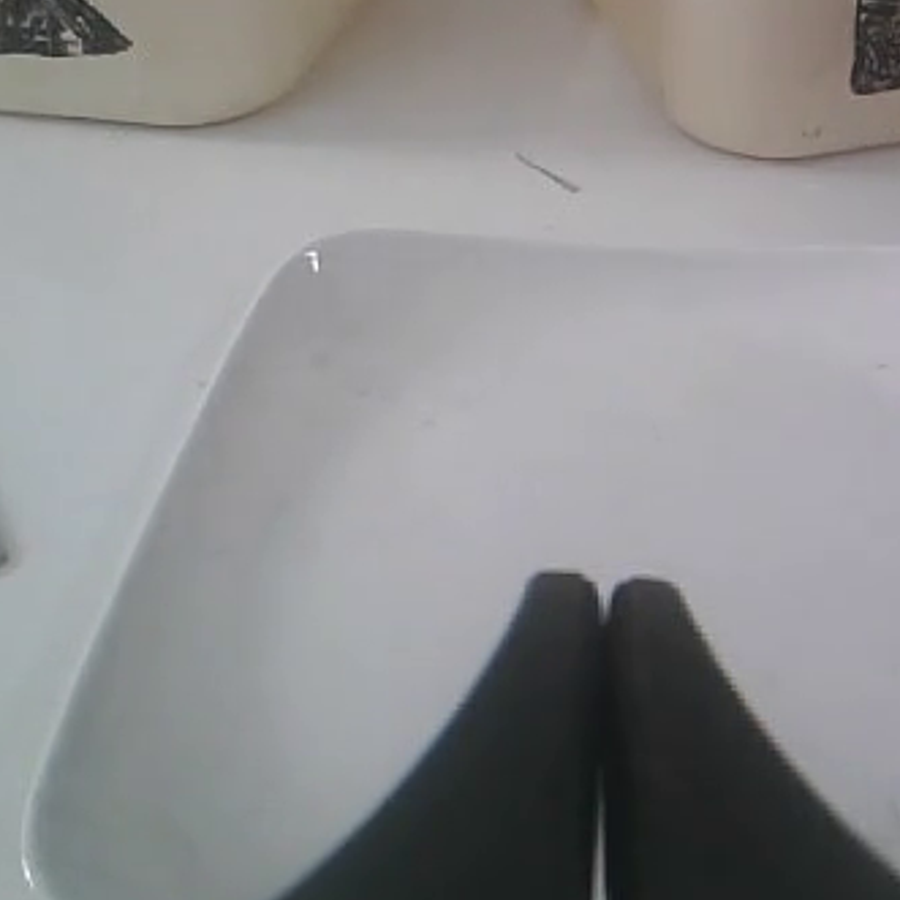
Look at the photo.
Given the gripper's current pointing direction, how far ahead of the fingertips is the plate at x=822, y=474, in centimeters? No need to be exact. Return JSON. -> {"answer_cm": 23}
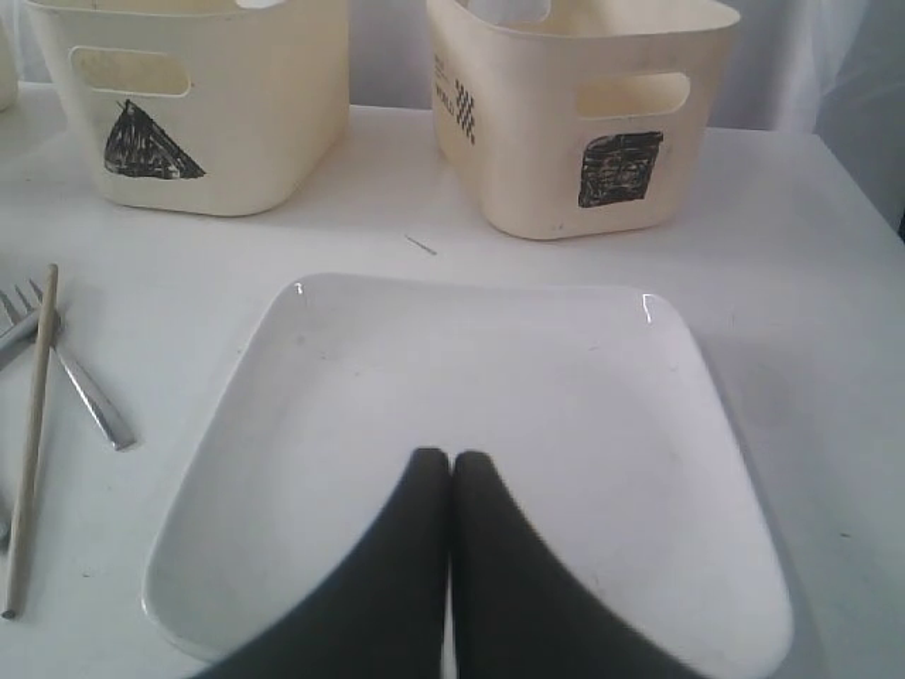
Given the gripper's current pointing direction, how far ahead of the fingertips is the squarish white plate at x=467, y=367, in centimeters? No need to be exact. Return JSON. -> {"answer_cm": 26}
